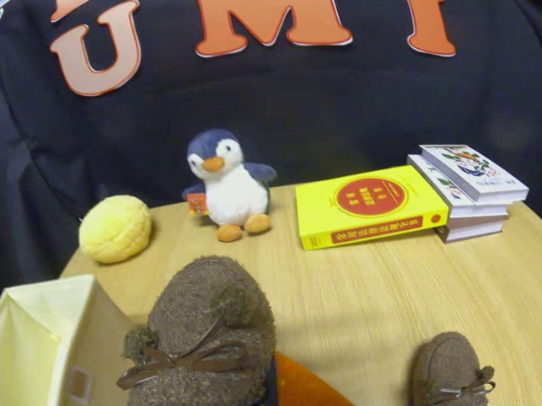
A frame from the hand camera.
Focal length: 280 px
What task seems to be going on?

A brown fuzzy slipper seems to be being picked up or moved above the table, though the exact goal isn't clear.

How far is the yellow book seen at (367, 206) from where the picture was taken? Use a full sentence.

From where the picture was taken, the yellow book seen at (367, 206) is about 45.7 centimeters away.

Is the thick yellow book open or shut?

The yellow book is shut and lying flat.

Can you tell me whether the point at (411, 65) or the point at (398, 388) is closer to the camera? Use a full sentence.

Out of the point at (411, 65) and the point at (398, 388), closest to the camera is the point at (398, 388).

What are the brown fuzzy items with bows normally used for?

They look like slippers, which are worn on the feet to keep them warm.

